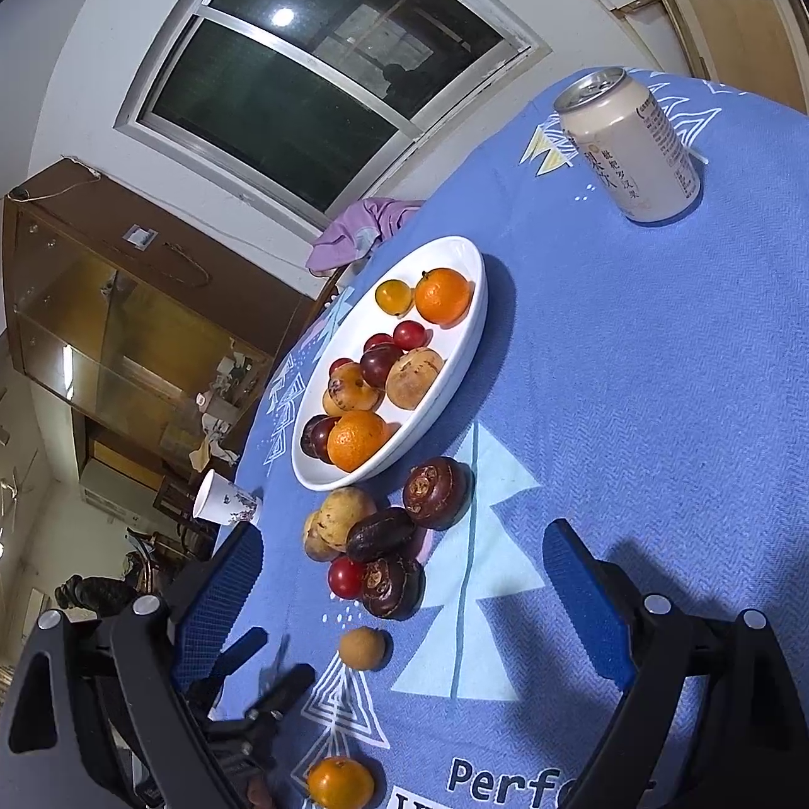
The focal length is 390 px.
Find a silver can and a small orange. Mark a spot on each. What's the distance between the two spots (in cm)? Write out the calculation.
Silver can: at (613, 119), depth ≈ 13.3 cm
Small orange: at (441, 290), depth ≈ 28.4 cm
Difference across the image ≈ 9.8 cm
Depth difference = 28.4 - 13.3 = 15.1 cm
Straight-line distance = sqrt(difference across the image^2 + depth difference^2) = sqrt(9.8^2 + 15.1^2) = 18.0 cm
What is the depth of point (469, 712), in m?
0.144
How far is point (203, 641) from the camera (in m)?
0.071
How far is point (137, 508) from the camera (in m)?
3.723
